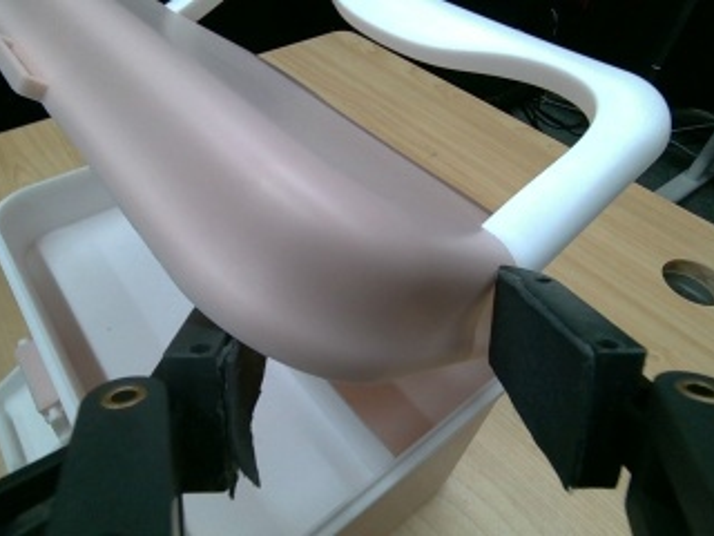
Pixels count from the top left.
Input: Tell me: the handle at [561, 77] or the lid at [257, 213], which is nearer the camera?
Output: the lid
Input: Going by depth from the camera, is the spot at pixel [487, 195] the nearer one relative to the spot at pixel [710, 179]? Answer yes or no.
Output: yes
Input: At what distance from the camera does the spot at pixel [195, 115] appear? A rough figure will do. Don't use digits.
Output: nine centimetres
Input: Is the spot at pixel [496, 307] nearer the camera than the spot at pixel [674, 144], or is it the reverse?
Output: the spot at pixel [496, 307]
